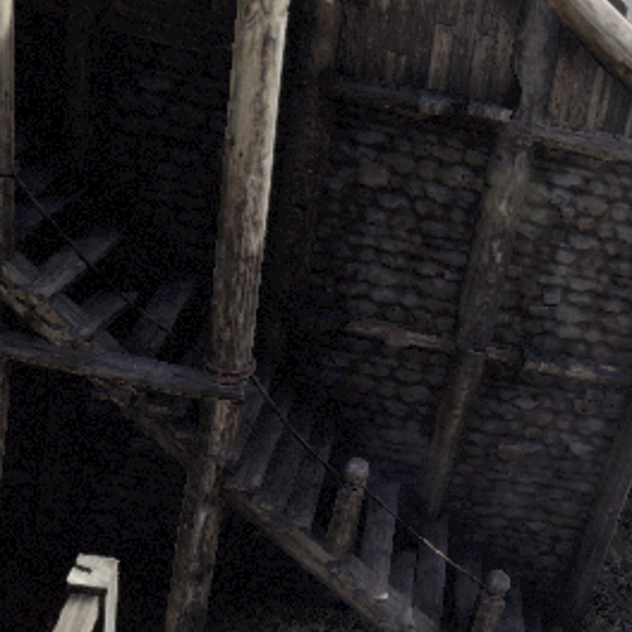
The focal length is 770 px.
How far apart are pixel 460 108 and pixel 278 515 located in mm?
4915

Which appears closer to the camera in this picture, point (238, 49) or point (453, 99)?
point (238, 49)

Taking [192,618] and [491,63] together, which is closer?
[491,63]

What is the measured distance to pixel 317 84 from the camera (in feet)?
28.7

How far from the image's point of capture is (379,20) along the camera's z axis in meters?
8.48

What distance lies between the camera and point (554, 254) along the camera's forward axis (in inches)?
360

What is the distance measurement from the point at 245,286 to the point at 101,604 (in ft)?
9.69

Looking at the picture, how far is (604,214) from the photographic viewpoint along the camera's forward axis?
29.1ft

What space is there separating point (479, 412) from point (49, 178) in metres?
5.88

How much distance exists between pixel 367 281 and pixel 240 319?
249cm

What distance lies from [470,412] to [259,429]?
2786 mm

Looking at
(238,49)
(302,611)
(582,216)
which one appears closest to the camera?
(238,49)

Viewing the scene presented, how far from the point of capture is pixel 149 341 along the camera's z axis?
8867 mm

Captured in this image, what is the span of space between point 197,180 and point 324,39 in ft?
7.46

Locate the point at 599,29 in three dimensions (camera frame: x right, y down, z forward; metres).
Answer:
(3.12, -3.16, 7.95)

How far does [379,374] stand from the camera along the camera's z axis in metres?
10.2

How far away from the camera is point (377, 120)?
351 inches

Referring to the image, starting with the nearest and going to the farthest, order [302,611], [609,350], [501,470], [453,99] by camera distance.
[453,99], [609,350], [501,470], [302,611]

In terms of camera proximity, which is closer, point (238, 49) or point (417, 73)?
point (238, 49)

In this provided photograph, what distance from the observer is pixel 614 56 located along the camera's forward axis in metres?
8.05

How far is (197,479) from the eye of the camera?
334 inches

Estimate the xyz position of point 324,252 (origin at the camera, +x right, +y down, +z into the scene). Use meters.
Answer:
(0.17, -0.80, 9.64)

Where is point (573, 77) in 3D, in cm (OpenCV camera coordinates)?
(296, -274, 836)
